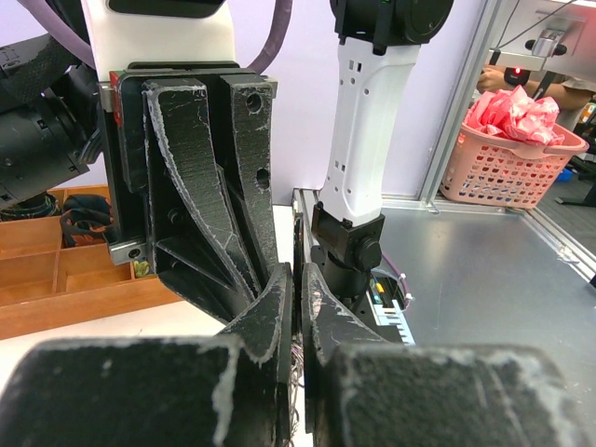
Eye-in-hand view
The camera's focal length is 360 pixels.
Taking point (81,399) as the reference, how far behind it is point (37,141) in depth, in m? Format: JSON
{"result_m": 0.152}
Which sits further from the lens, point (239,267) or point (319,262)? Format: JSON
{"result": "point (319,262)"}
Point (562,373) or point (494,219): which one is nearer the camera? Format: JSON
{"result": "point (562,373)"}
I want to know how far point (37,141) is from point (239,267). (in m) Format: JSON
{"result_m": 0.128}
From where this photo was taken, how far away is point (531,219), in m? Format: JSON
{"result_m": 0.810}
